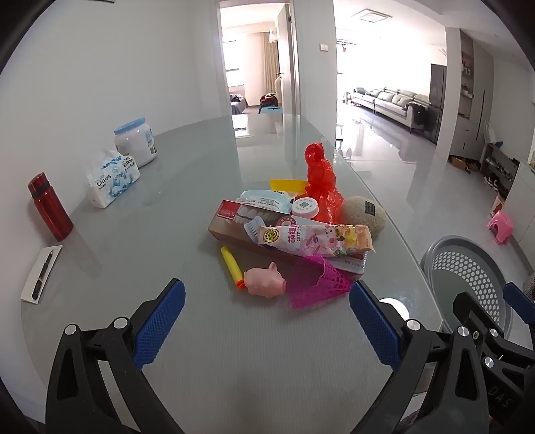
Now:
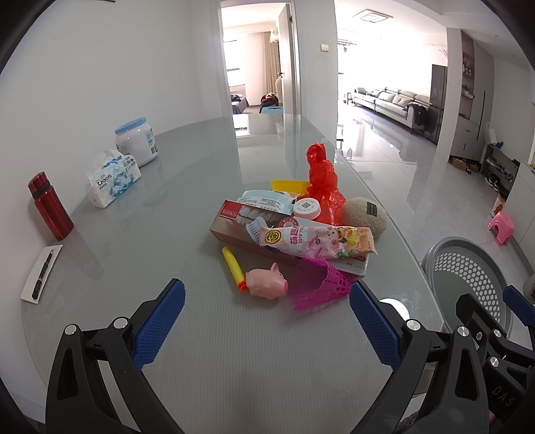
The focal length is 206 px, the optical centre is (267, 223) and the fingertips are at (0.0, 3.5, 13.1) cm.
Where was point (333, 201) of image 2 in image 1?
[332, 200]
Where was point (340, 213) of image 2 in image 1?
[338, 212]
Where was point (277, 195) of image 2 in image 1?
[275, 194]
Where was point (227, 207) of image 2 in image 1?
[225, 207]
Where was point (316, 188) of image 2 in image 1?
[314, 188]
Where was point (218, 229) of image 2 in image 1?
[217, 229]
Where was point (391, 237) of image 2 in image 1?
[390, 235]
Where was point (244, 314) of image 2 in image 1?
[243, 313]
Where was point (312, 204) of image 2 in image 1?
[311, 203]
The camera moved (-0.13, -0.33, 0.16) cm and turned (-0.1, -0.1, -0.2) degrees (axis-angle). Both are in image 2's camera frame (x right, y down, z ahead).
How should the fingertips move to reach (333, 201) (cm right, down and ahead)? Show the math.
Same point in image 1: (332, 200)
Lens distortion: small
Corrected for the turn = (332, 200) rotated by (0.1, 0.1, 0.2) degrees = (332, 200)
Disparity in x = 332 − 333 = -1 px, too small to triangulate
Depth by eye ≈ 29.4 cm
Right of the camera ≈ 9.8 cm
Down from the camera ≈ -3.3 cm
Offset = (right, down, depth) − fingertips = (9.8, -3.3, 29.4) − (0.0, 3.5, 13.1) = (9.8, -6.8, 16.3) cm
Between the fingers? no
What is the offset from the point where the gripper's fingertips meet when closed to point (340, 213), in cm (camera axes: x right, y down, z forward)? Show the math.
Same point in image 1: (338, 212)
Lens distortion: small
Corrected for the turn = (338, 212) rotated by (0.1, 0.1, 0.2) degrees = (338, 212)
Disparity in x = 338 − 340 = -2 px, too small to triangulate
Depth by eye ≈ 28.5 cm
Right of the camera ≈ 10.5 cm
Down from the camera ≈ -1.4 cm
Offset = (right, down, depth) − fingertips = (10.5, -1.4, 28.5) − (0.0, 3.5, 13.1) = (10.5, -4.9, 15.4) cm
Between the fingers? no
